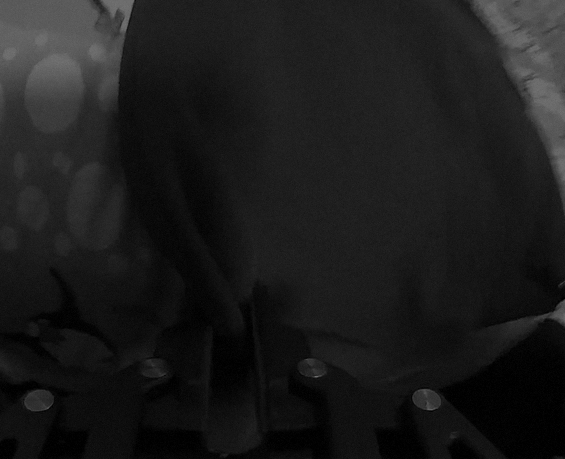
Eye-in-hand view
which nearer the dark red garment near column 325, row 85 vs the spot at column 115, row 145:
The spot at column 115, row 145.
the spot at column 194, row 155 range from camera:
4 in.
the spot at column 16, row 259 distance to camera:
3 in.
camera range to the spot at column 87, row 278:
4 in.
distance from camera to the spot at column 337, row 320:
6 in.
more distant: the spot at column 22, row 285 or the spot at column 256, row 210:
The spot at column 256, row 210.
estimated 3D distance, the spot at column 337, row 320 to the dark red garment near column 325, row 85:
4 in.
